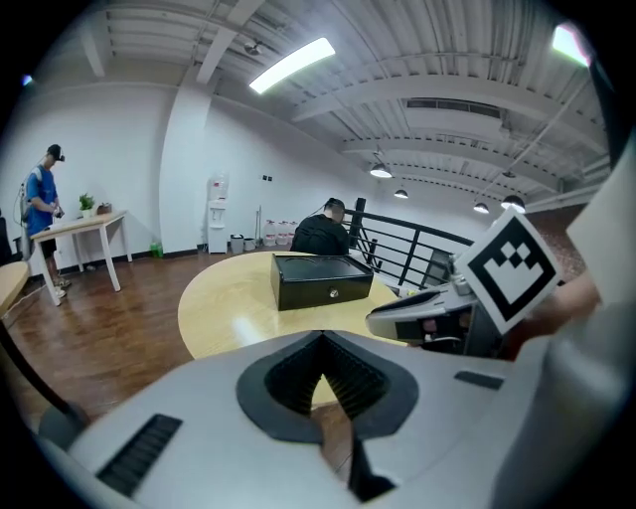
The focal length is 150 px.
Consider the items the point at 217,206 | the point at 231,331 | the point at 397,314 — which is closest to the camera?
the point at 397,314

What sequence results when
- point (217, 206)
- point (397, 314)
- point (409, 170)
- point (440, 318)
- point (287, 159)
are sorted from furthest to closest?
point (409, 170), point (287, 159), point (217, 206), point (397, 314), point (440, 318)

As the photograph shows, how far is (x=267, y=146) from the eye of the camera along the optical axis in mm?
2577

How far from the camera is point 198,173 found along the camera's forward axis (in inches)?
73.04

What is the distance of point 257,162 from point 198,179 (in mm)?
1188

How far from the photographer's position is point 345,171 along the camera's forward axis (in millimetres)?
4333

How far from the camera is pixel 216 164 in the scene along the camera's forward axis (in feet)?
6.743

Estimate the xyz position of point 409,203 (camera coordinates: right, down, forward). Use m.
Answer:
(3.503, -2.067, 5.166)

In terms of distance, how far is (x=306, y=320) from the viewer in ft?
1.027

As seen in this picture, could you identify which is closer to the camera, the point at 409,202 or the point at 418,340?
the point at 418,340

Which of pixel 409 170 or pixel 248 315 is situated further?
pixel 409 170

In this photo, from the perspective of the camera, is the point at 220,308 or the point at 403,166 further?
the point at 403,166

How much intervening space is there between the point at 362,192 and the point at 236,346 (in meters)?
5.946

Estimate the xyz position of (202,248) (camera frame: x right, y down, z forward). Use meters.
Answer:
(-2.165, -0.150, 2.344)

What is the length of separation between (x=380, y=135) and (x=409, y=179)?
2.806 m

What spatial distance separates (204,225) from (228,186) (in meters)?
0.809

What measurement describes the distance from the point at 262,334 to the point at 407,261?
215.7 centimetres

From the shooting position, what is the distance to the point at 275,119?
241.3 centimetres

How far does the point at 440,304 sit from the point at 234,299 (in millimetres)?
396

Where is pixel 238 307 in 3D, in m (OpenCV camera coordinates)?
(-0.189, 0.119, 0.311)

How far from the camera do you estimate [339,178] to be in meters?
4.254

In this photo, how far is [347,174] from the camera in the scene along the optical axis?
14.539ft

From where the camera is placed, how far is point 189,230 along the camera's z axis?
2013 millimetres
